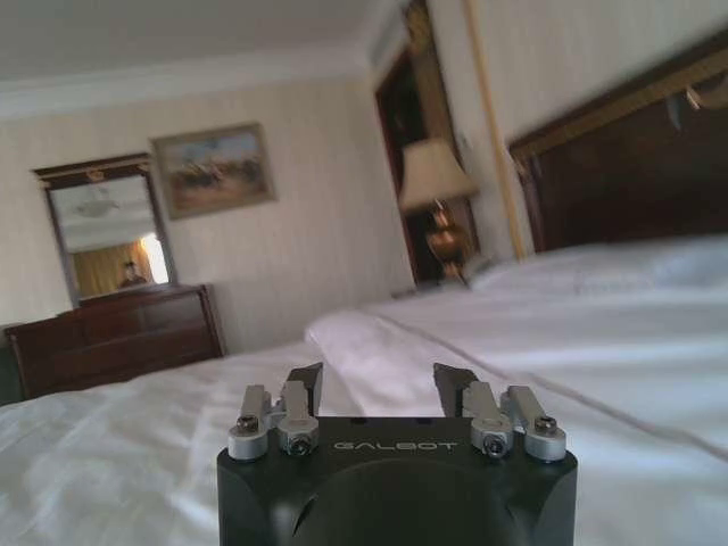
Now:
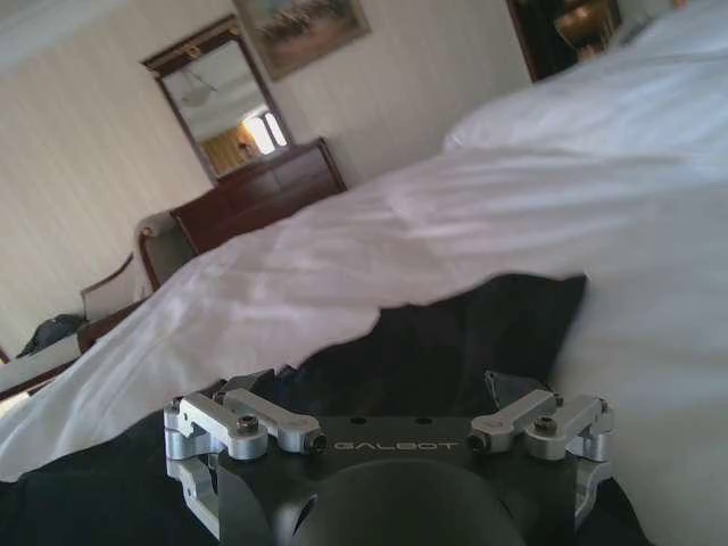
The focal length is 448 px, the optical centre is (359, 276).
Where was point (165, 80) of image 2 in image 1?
[54, 191]
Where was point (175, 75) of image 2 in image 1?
[69, 189]
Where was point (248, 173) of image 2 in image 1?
[116, 303]
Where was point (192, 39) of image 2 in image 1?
[98, 163]
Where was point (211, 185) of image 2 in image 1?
[69, 307]
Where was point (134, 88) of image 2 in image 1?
[16, 191]
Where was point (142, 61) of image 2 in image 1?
[35, 169]
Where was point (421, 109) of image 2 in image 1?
[310, 277]
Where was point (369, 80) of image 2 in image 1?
[266, 240]
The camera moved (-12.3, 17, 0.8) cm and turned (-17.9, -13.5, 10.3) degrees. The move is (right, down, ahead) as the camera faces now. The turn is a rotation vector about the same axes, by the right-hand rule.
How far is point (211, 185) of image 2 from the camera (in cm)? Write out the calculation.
In image 1: (69, 307)
Lens distortion: small
With the camera's turn undone = (69, 307) rotated by (17.9, 13.5, -10.3) degrees = (196, 208)
Shift in y = 208 − 185 = 23 px
Pixels from centre = 208 − 276 = -68 px
Depth = (focal length × move down − pixels from centre × move ahead) / shift = (448 × 17 − (-68) × 0.8) / 23 = (7616 − (-54.4)) / 23 = 7670.4 / 23 = 333.5 cm
